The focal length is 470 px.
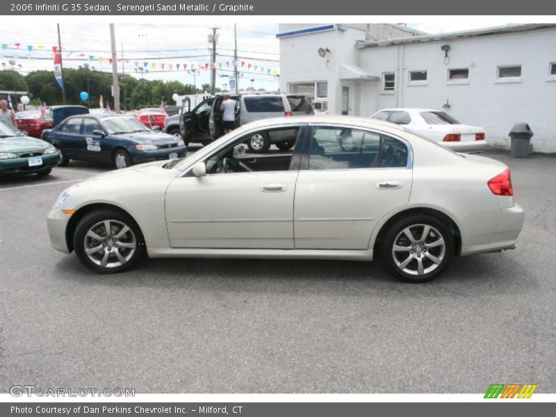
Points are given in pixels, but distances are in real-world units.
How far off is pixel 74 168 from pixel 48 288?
9.17 metres

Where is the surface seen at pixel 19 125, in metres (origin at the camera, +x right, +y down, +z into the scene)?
(-10.30, -3.31, 18.72)

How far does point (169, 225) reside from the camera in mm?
4535

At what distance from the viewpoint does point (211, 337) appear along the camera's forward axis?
349 cm

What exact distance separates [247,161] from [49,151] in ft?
23.3

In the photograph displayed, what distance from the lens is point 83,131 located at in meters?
12.2

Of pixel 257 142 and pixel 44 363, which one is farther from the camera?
pixel 257 142

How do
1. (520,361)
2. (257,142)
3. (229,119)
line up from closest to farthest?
1. (520,361)
2. (257,142)
3. (229,119)

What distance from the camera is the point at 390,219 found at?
4344 mm

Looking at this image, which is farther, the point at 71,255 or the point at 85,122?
the point at 85,122

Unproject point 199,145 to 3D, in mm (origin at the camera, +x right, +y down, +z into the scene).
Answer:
(-3293, -2626, 19594)

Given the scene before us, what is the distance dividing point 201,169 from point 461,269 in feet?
9.20

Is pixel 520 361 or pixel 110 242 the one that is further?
pixel 110 242

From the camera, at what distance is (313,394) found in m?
2.81

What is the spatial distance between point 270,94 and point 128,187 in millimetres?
10797

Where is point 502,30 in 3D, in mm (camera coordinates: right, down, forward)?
(7649, -6065, 15969)

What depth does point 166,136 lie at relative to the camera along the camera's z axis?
1198 cm

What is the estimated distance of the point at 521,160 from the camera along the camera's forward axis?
14312 millimetres

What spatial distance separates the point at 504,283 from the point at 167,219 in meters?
3.26

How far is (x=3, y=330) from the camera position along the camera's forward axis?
3.64 metres

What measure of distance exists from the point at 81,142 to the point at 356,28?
1346 centimetres

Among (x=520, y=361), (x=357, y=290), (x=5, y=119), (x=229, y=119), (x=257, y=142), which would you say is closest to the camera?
(x=520, y=361)

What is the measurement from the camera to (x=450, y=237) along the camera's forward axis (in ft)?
14.1
